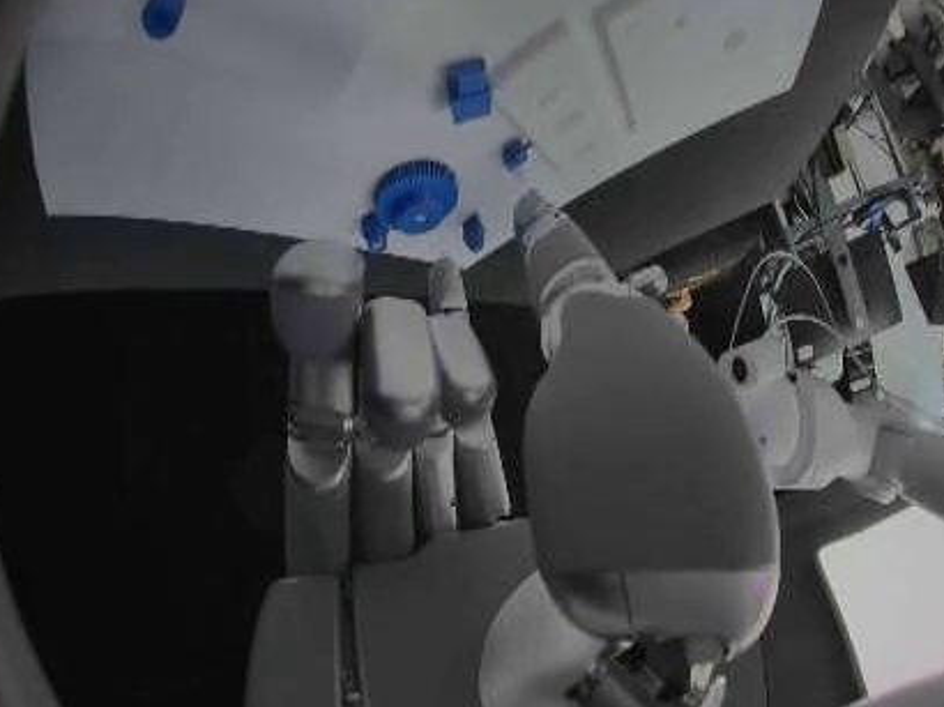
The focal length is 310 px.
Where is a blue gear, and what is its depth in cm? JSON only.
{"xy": [413, 196], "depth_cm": 19.6}
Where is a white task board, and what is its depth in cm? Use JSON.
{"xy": [305, 63], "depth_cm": 9.6}
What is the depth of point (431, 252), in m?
0.317
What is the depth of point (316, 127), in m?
0.130
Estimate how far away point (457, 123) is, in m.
0.150
